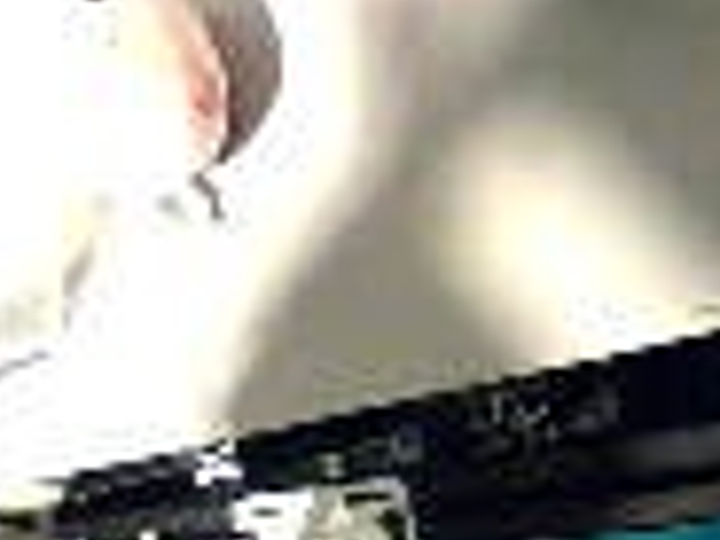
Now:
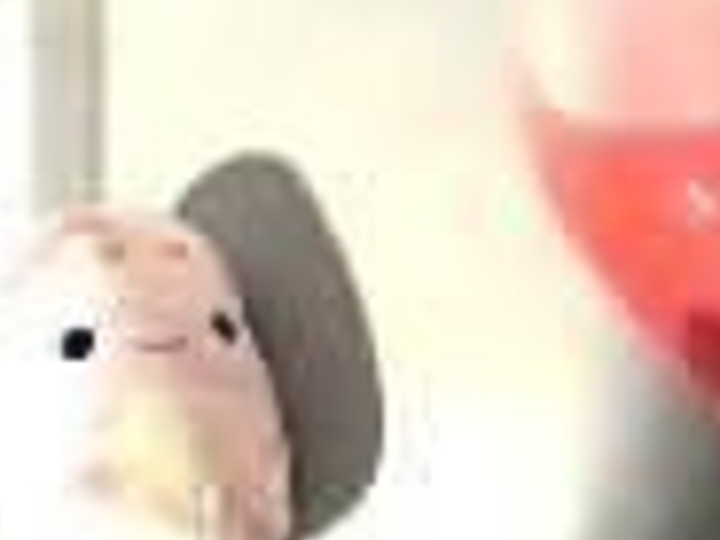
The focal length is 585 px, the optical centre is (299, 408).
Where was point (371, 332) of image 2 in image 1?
[268, 3]
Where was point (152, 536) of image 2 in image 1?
[141, 66]
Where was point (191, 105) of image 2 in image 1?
out of view
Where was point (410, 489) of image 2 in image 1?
[303, 73]
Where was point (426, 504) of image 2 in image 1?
[314, 77]
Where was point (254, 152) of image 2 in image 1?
out of view
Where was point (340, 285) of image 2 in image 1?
out of view
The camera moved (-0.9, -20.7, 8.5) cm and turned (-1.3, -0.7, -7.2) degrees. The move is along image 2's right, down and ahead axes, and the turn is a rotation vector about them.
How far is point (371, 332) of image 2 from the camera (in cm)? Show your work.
Same point in image 1: (268, 3)
Lens distortion: too large to triangulate
Estimated depth ≈ 19.7 cm
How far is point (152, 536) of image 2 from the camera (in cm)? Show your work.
Same point in image 1: (141, 66)
Lens distortion: too large to triangulate
Estimated depth ≈ 15.6 cm
